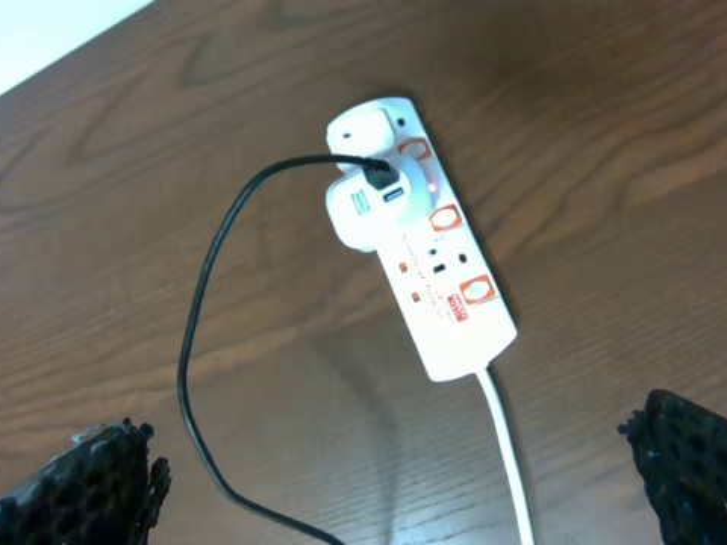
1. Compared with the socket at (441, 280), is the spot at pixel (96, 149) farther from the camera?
yes
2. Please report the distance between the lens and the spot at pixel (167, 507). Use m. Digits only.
0.402
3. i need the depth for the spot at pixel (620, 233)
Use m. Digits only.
0.338
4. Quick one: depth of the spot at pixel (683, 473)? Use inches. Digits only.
2.8
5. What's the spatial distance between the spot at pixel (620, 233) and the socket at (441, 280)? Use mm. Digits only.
129
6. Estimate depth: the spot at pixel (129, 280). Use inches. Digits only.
17.2
